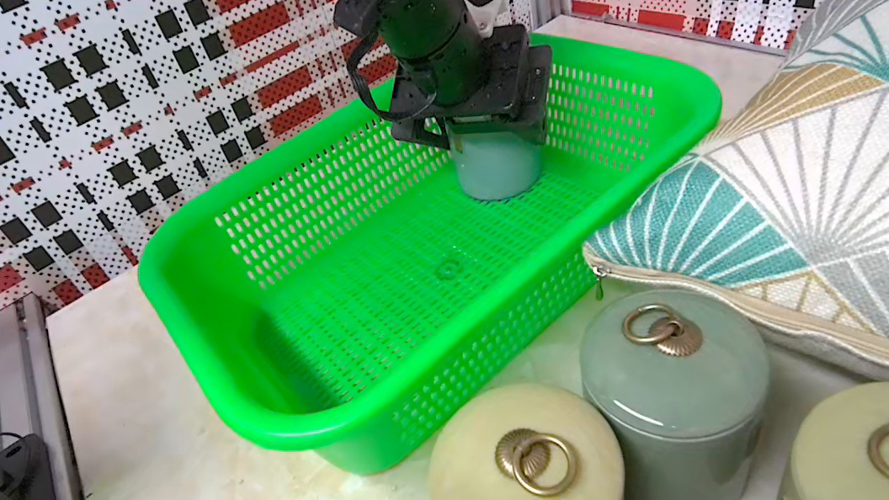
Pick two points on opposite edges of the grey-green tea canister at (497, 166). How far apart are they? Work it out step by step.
Real span ≈ 7.5 cm
Edges: (456, 168), (542, 164)
Span in the image = √((542 − 456)² + (168 − 164)²) = 86 px
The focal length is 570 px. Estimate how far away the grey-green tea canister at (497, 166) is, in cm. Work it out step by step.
Depth = focal length × real span ÷ span in the image = 570 × 7.5 ÷ 86 = 49.7 cm
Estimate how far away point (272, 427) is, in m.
0.263
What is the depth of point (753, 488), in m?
0.291
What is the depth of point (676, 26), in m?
0.709
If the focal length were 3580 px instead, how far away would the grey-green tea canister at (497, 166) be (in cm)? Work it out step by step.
Depth = focal length × real span ÷ span in the image = 3580 × 7.5 ÷ 86 = 312.2 cm
